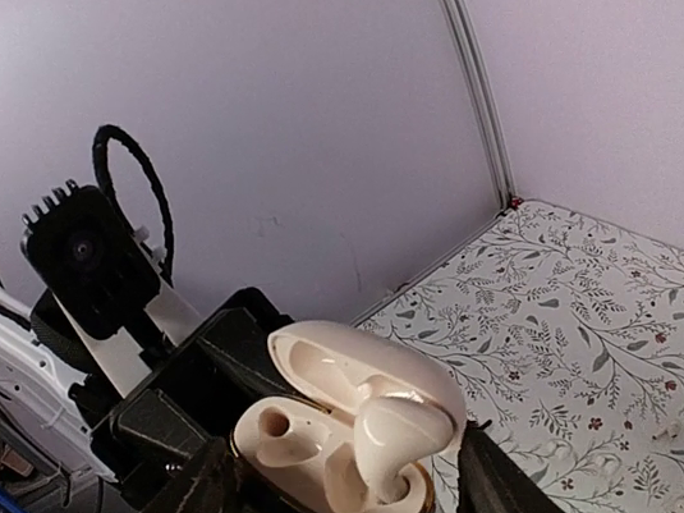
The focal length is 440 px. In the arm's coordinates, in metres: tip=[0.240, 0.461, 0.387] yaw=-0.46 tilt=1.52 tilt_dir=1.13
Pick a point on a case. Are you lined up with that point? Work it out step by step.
Case: at (302, 447)
Spot straight below the gripper: (346, 455)
Offset right in the picture ~ -0.009 m
Offset up in the picture ~ 0.002 m
Picture right, in the arm's axes = (cos(yaw), sin(yaw)) = (cos(-0.46), sin(-0.46)) = (0.896, -0.444)
Picture up, in the arm's axes = (-sin(yaw), cos(yaw)) = (0.444, 0.896)
Move = offset right * picture right + offset up * picture up = -0.009 * (0.896, -0.444) + 0.002 * (0.444, 0.896) = (-0.007, 0.006) m
New position = tip + move = (0.240, 0.461) + (-0.007, 0.006) = (0.233, 0.467) m
Length of the move = sqrt((-0.007)**2 + 0.006**2) = 0.009 m
Lined up (within 0.02 m)? 0.009 < 0.02, so yes
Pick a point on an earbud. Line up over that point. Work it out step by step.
Earbud: at (396, 434)
Spot straight below the gripper: (346, 455)
Offset right in the picture ~ 0.018 m
Offset up in the picture ~ -0.011 m (as if seen from straight overhead; perspective puts the point's pixel above the landing spot)
Picture right, in the arm's axes = (cos(yaw), sin(yaw)) = (cos(-0.46), sin(-0.46)) = (0.896, -0.444)
Picture up, in the arm's axes = (-sin(yaw), cos(yaw)) = (0.444, 0.896)
Move = offset right * picture right + offset up * picture up = 0.018 * (0.896, -0.444) + (-0.011) * (0.444, 0.896) = (0.011, -0.018) m
New position = tip + move = (0.240, 0.461) + (0.011, -0.018) = (0.251, 0.443) m
Length of the move = sqrt(0.011**2 + (-0.018)**2) = 0.021 m
Lined up to begin with (within 0.02 m)? 0.021 >= 0.02, so no
